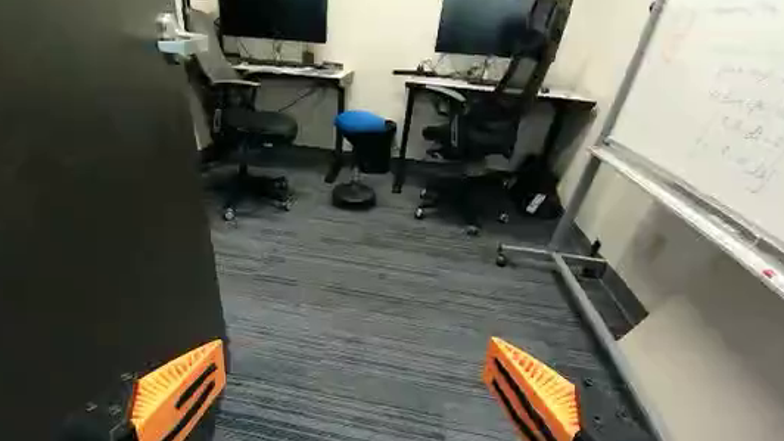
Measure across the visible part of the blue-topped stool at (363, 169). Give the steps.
Actual size ≈ 61.2 cm
Edges: (362, 209), (366, 111)
Apparent size = √((366 - 362)² + (209 - 111)²) = 98 px
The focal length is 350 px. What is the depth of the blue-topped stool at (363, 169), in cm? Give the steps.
Distance = focal length × actual size / apparent size = 350 × 61.2 / 98 = 218.6 cm
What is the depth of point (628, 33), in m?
2.032
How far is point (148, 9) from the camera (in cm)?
62.3
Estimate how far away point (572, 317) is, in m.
1.633
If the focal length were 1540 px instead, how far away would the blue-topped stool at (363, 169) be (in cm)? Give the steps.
Distance = focal length × actual size / apparent size = 1540 × 61.2 / 98 = 961.7 cm
